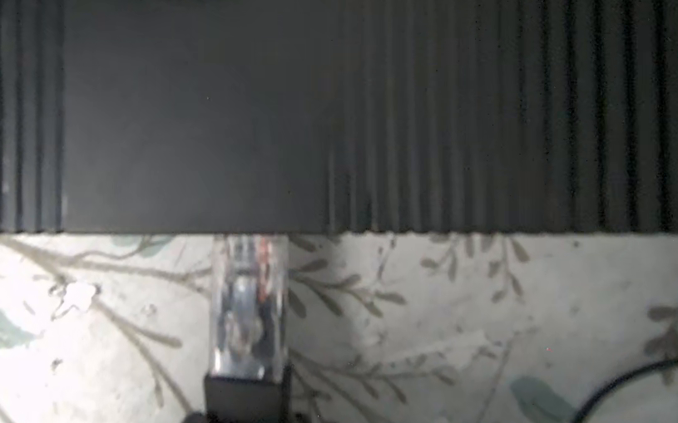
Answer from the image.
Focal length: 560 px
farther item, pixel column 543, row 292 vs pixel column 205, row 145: pixel column 543, row 292
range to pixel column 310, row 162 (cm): 9
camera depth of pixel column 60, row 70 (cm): 8
